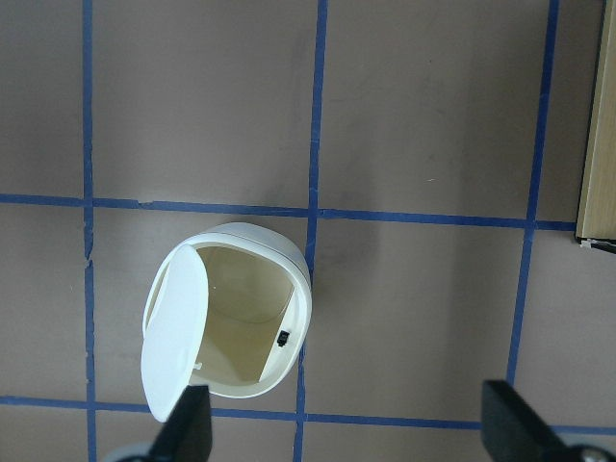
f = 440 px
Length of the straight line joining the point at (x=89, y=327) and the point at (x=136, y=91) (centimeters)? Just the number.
27
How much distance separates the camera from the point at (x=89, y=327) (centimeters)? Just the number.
51
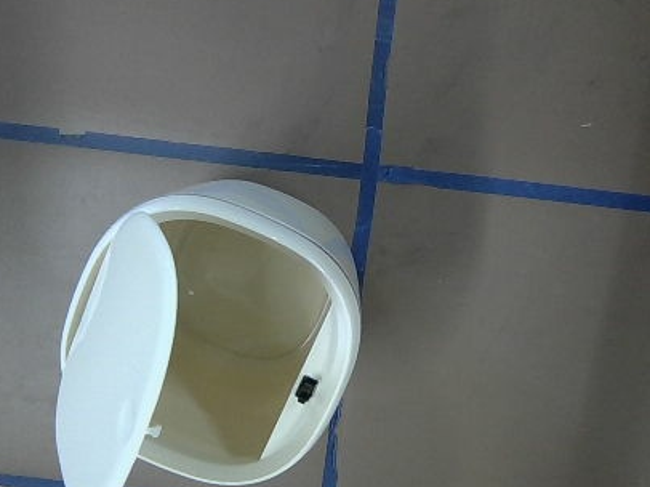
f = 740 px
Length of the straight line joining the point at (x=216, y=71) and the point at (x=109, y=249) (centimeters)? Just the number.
16
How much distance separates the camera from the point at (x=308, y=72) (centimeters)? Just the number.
44
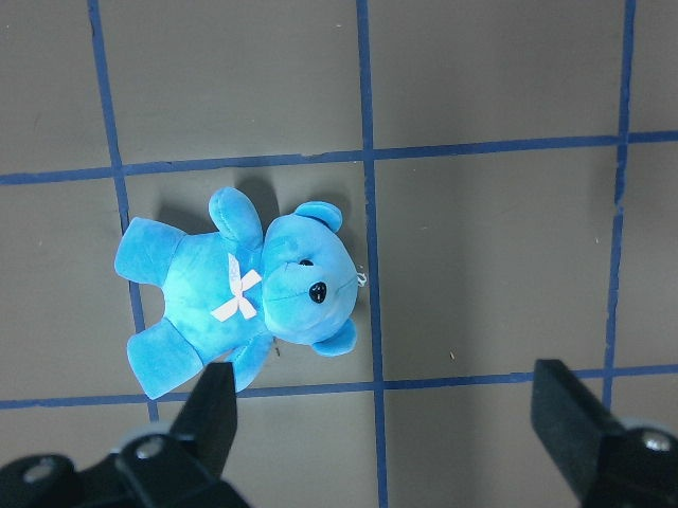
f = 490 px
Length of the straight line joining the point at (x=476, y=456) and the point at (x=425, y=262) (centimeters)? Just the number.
21
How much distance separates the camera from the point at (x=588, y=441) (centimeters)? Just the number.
11
